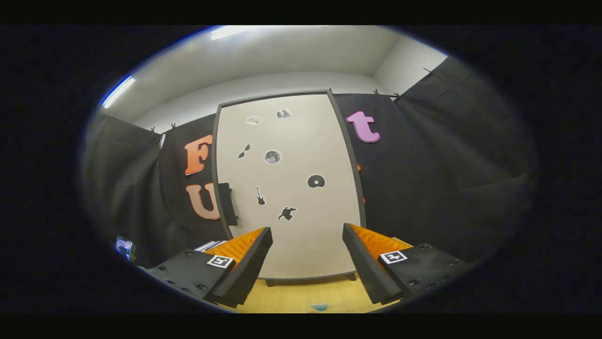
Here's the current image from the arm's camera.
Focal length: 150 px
**Could you estimate how far the surface at <316, 222> is from the camera?**
38 cm or so.

**ok so the surface at <328, 228> and the surface at <185, 196>, which one is further away from the camera in this shot**
The surface at <185, 196> is the farther one.

**in the picture how much farther away the surface at <230, 94> is than the surface at <202, 151>**
55 cm behind.

**Tell me the distance from the viewpoint to the surface at <244, 205>.**
About 38 cm.

**What's the camera's distance to the surface at <383, 209>?**
Roughly 87 cm from the viewpoint.

